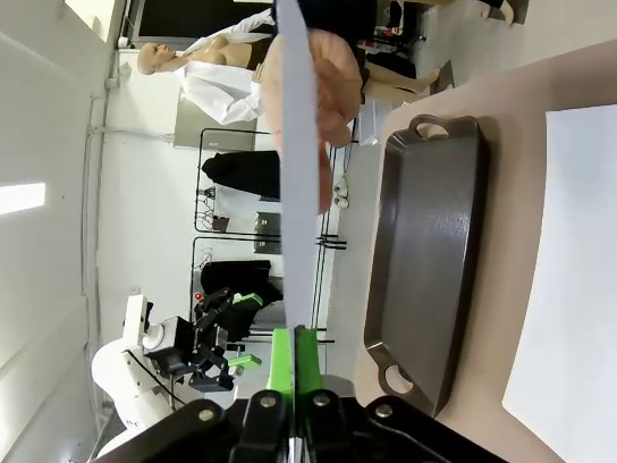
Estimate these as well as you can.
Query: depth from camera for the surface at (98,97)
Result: 3.620 m
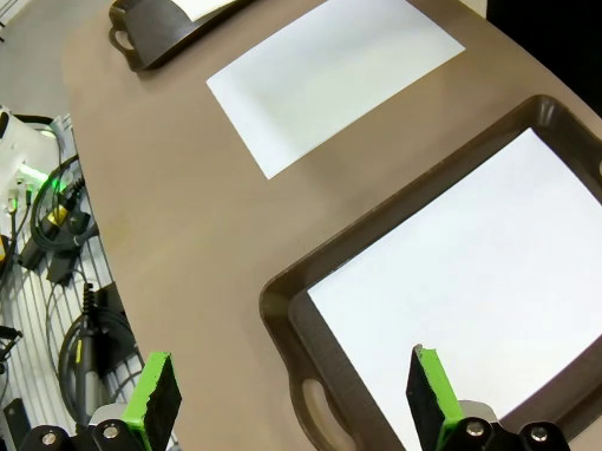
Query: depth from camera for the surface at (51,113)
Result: 2.312 m
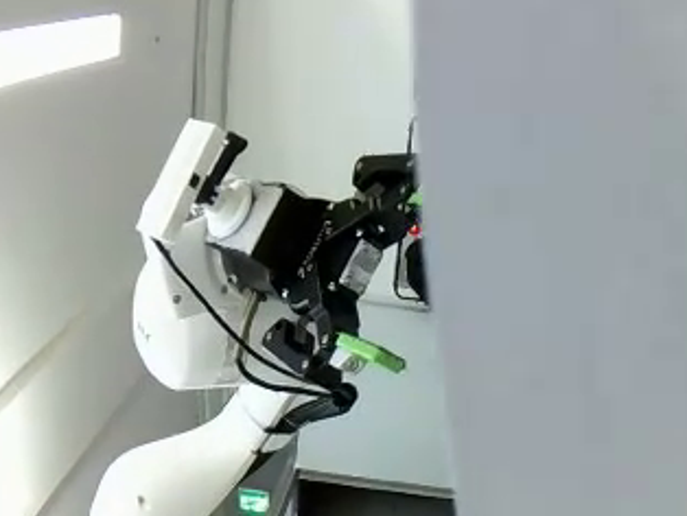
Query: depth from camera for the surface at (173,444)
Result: 0.771 m
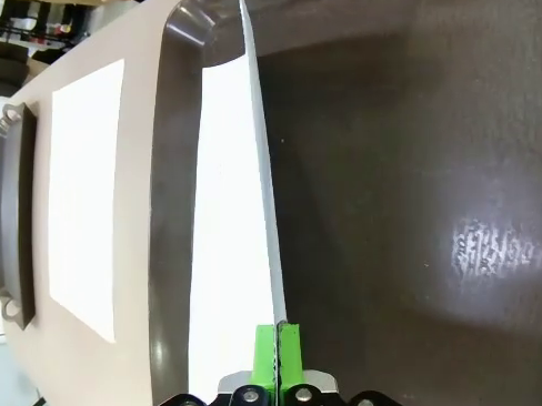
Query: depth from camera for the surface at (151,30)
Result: 0.346 m
